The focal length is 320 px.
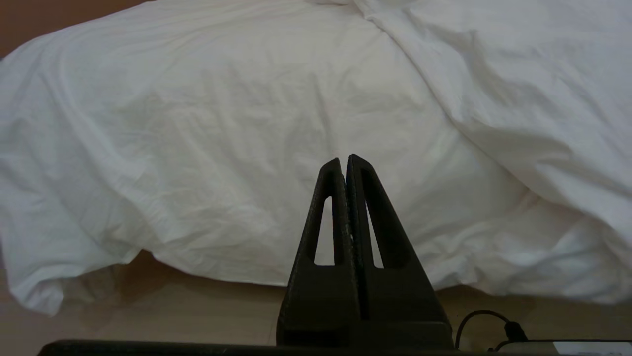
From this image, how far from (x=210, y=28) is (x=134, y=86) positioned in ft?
0.647

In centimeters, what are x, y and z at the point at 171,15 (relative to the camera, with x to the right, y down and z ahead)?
(-33.4, -38.5, 73.8)

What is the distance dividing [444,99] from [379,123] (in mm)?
94

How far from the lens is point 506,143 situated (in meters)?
0.392

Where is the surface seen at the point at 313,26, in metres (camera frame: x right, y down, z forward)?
(-0.003, -0.271, 0.559)

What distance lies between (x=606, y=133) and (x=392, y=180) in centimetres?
23.9

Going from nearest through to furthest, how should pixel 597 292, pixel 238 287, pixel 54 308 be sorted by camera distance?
pixel 597 292
pixel 54 308
pixel 238 287

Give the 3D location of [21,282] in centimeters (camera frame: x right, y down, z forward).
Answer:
(-52.7, 17.8, 57.3)

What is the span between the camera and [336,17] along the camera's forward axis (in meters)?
0.587

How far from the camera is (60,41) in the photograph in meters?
0.580

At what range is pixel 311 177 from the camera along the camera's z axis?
1.614ft

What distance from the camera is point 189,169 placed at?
517mm

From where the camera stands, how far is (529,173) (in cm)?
37.7

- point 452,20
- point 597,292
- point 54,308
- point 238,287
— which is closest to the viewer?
point 597,292

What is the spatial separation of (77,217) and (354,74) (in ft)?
1.770

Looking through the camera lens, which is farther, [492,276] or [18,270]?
[18,270]

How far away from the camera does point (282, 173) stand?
0.499 meters

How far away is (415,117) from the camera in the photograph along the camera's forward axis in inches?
18.01

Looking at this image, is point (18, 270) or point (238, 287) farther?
point (238, 287)

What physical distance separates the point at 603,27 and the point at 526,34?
7.6 centimetres

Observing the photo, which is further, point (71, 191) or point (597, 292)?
point (71, 191)

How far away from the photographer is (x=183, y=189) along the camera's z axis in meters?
0.525

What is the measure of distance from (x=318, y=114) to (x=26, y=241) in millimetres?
553
